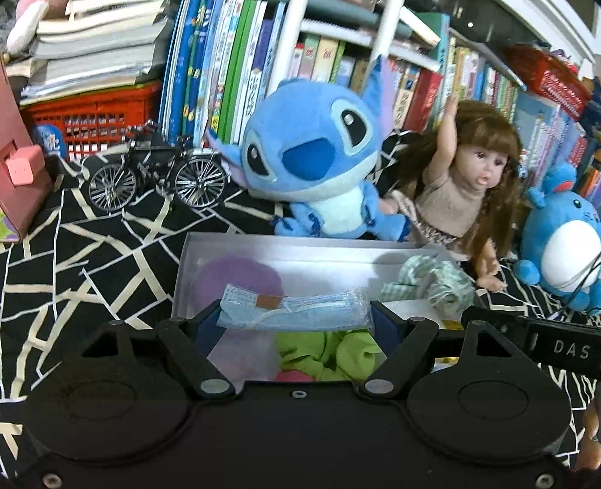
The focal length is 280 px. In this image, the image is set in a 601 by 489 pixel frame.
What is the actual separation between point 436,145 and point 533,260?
0.290 metres

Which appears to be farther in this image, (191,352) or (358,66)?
(358,66)

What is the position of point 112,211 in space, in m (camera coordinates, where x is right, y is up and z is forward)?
(-0.233, 0.032, 0.294)

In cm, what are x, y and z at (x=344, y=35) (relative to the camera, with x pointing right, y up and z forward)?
(5.7, 25.3, 28.3)

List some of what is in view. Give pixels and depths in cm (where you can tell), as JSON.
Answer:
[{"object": "purple soft ball", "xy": [240, 275], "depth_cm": 22.5}, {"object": "toy bicycle", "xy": [158, 177], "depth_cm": 30.7}, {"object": "clear packet", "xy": [297, 307]}, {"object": "blue plush", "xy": [319, 162], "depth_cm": 24.6}, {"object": "green scrunchie", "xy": [331, 352], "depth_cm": 18.7}, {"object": "white box", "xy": [301, 248], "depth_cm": 28.0}]

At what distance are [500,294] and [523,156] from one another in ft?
0.910

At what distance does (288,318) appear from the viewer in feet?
0.421

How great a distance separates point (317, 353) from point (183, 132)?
307mm

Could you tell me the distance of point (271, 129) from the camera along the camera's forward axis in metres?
0.243

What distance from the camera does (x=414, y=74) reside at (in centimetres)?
33.1

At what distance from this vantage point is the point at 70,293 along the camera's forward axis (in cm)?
19.1

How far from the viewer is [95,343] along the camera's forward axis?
67mm

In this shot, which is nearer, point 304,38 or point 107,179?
point 107,179

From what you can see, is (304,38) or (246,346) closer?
(246,346)

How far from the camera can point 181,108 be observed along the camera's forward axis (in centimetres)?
30.5

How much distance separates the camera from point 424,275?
0.800 ft

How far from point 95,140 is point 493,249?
1.849ft

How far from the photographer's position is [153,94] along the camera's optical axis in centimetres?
27.5
